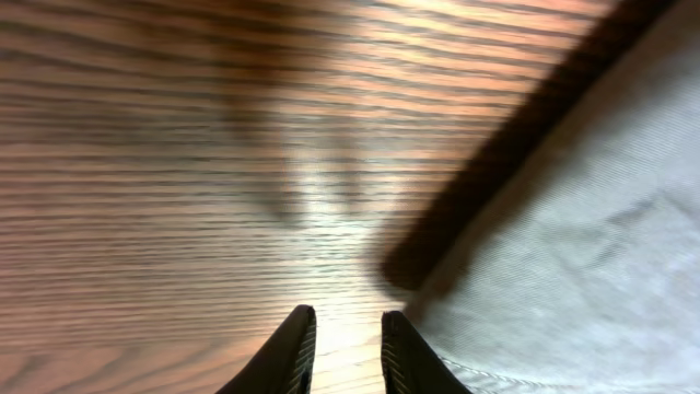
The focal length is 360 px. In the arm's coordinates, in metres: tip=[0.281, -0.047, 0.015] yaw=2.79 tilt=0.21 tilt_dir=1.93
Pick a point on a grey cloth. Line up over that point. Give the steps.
Grey cloth: pixel (555, 306)
Where the gripper would land: (336, 254)
Error right in the picture ≈ 0.084 m
Error up in the picture ≈ -0.031 m
Picture right, in the arm's axes = (cos(yaw), sin(yaw)) = (cos(2.79), sin(2.79)) = (-0.939, 0.344)
Picture up, in the arm's axes = (-sin(yaw), cos(yaw)) = (-0.344, -0.939)
Move = error right * picture right + error up * picture up = 0.084 * (-0.939, 0.344) + (-0.031) * (-0.344, -0.939) = (-0.068, 0.058) m
Goal = tip + move = (0.281, -0.047) + (-0.068, 0.058) = (0.213, 0.011) m
Distance to move = sqrt((-0.068)^2 + 0.058^2) = 0.089 m
Lined up before moving (within 0.02 m)? 0.089 >= 0.02, so no
